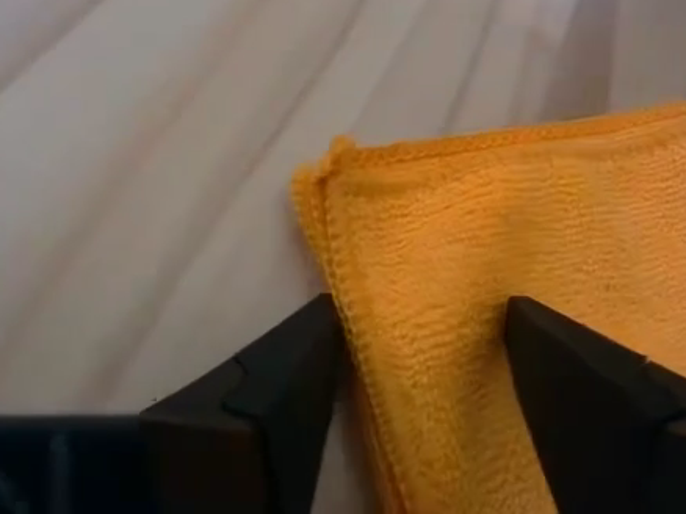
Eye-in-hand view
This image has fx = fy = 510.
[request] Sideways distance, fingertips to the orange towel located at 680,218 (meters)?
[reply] right 0.069 m
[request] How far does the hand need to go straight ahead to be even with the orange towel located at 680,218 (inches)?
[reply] 1.3 in
